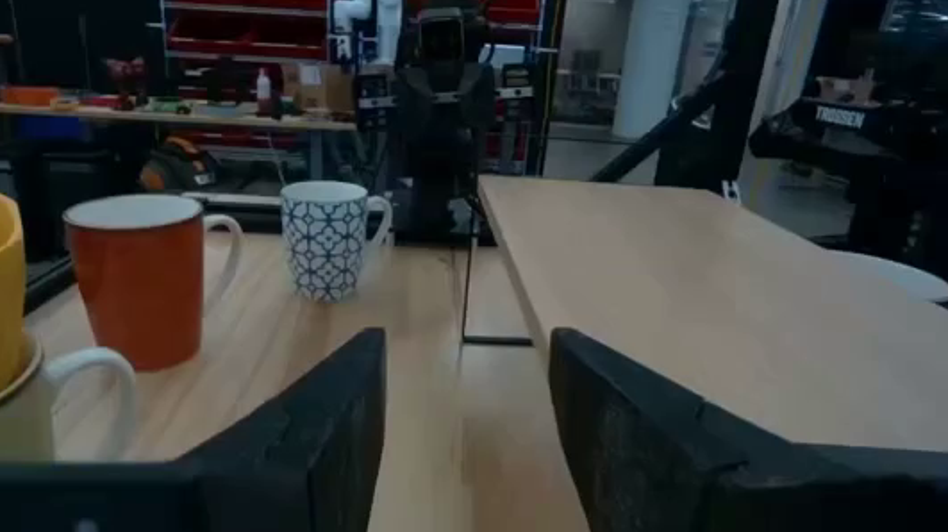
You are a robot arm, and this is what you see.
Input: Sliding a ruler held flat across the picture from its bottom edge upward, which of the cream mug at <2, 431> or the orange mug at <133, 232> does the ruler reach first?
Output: the cream mug
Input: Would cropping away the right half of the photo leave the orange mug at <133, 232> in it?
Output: yes
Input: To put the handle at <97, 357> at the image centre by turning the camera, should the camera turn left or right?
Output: left
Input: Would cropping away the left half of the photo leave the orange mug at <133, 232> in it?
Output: no
